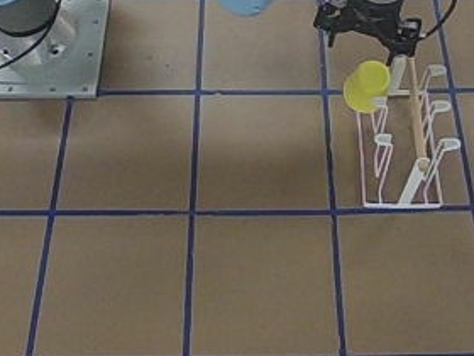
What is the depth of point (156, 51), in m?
1.227
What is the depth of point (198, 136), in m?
1.136
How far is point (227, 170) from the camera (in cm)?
110.2
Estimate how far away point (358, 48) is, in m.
1.232
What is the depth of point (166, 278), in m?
1.007
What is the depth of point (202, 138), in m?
1.134
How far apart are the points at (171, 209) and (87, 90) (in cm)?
29.4
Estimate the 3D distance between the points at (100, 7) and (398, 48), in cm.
65.4
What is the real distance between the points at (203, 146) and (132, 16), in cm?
34.1
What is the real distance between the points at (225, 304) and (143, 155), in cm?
30.5
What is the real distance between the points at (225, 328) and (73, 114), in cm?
48.2
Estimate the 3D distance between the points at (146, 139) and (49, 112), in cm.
19.3
